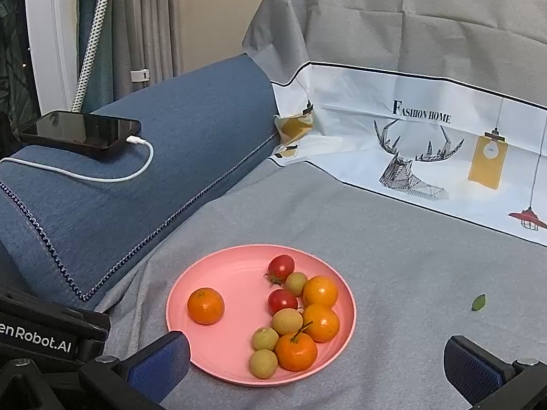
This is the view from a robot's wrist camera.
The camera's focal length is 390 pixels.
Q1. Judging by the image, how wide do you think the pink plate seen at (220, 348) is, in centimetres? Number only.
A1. 19.7

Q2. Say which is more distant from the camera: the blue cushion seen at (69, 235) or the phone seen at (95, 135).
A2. phone

